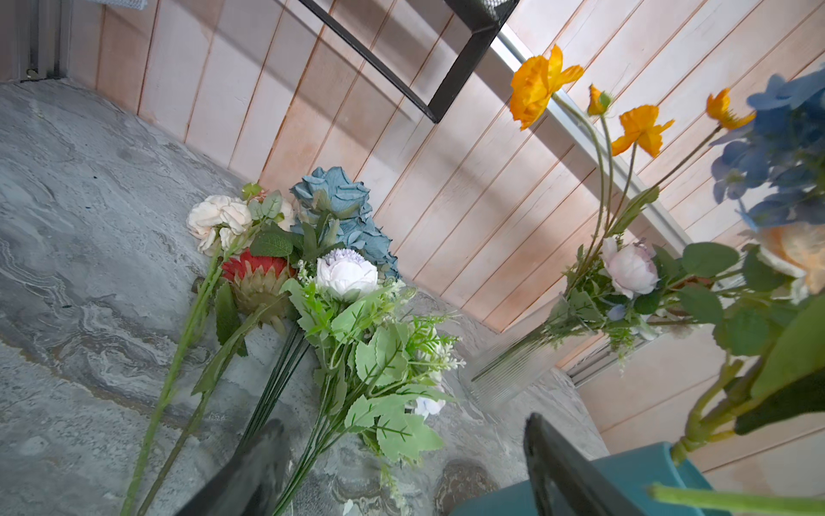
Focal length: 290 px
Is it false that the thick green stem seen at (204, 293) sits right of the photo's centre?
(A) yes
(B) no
A
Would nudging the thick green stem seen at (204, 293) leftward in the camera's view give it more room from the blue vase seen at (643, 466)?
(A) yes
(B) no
A
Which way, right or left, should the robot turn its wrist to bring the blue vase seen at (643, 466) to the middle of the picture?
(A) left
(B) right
B
